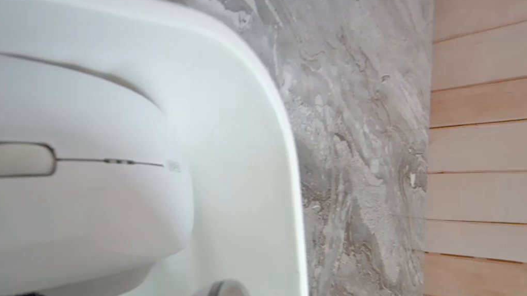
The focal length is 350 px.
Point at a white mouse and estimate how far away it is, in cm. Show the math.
Position in the image: (17, 178)
Edges: (12, 294), (23, 59)
Apparent size = √((23 − 12)² + (294 − 59)²) = 235 px
Physical size ≈ 5.4 cm
Depth = focal length × physical size ÷ apparent size = 350 × 5.4 ÷ 235 = 8.0 cm
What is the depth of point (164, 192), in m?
0.117
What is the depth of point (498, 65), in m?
0.495
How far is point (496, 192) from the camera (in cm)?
50.4
